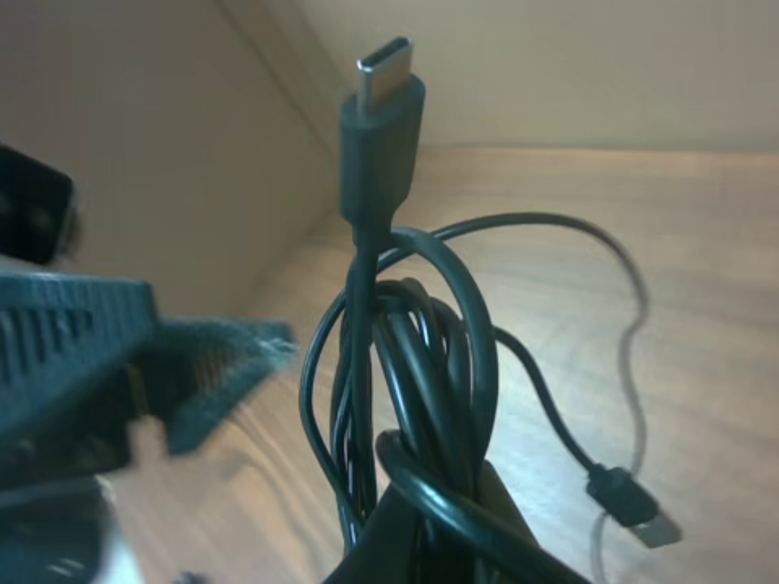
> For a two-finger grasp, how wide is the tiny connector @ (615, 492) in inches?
1.3 inches
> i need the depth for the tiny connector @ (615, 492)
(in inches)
17.1 inches
